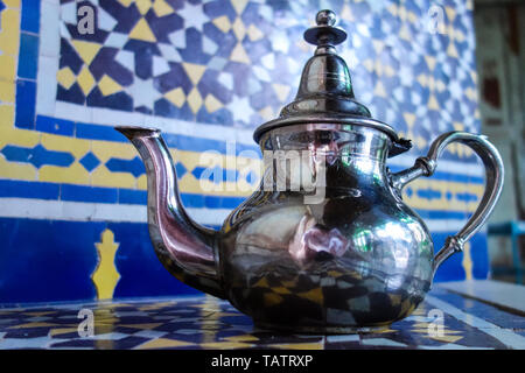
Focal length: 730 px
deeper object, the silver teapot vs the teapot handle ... the teapot handle
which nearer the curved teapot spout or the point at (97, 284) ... the curved teapot spout
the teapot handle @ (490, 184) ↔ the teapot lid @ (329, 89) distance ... 5.3 inches
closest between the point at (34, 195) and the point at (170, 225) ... the point at (170, 225)
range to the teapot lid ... 18.0 inches
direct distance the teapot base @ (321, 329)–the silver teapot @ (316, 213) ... 2.6 inches
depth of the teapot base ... 16.4 inches
